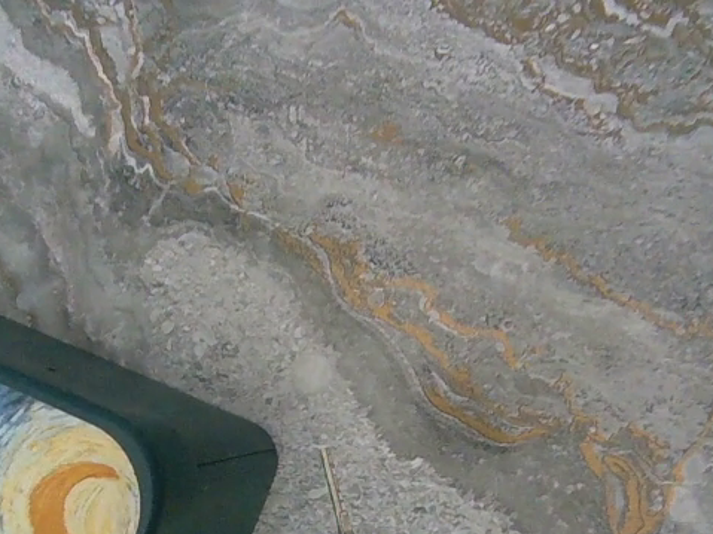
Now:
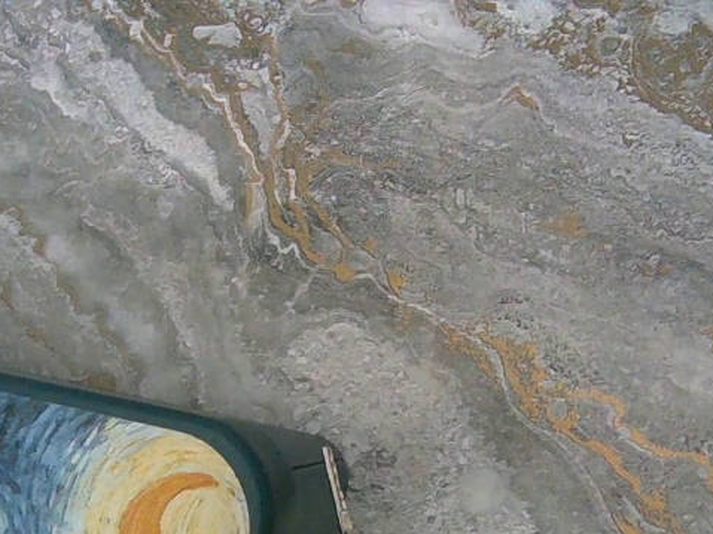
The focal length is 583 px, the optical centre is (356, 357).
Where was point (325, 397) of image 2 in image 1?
[177, 300]
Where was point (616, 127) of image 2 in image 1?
[429, 42]
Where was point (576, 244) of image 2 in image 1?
[393, 150]
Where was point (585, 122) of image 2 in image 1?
[402, 40]
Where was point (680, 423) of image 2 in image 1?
[482, 304]
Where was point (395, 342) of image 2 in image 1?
[237, 247]
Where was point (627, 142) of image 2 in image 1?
[438, 55]
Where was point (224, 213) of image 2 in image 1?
[86, 139]
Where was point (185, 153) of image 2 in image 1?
[51, 86]
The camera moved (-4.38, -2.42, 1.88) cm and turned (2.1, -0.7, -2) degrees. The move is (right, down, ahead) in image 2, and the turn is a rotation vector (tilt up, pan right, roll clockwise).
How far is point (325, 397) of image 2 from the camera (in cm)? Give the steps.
Same point in image 1: (177, 300)
Lens distortion: small
With the camera's turn undone = (177, 300) rotated by (-2.1, 0.7, 2) degrees = (187, 316)
Disparity in x = 187 − 325 = -138 px
Pixels from centre = 187 − 356 = -169 px
Depth = (focal length × move right − pixels from centre × move ahead) / disparity = (583 × (-4.38) − (-169) × 1.88) / (-138) = (-2553.54 − (-317.72)) / (-138) = -2235.82 / (-138) = 16.2 cm
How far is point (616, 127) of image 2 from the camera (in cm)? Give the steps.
Same point in image 1: (429, 42)
Lens distortion: small
With the camera's turn undone = (429, 42) rotated by (-2.1, 0.7, 2) degrees = (445, 71)
Disparity in x = 445 − 616 = -171 px
Pixels from centre = 445 − 356 = 89 px
Depth = (focal length × move right − pixels from centre × move ahead) / disparity = (583 × (-4.38) − 89 × 1.88) / (-171) = (-2553.54 − 167.32) / (-171) = -2720.86 / (-171) = 15.9 cm
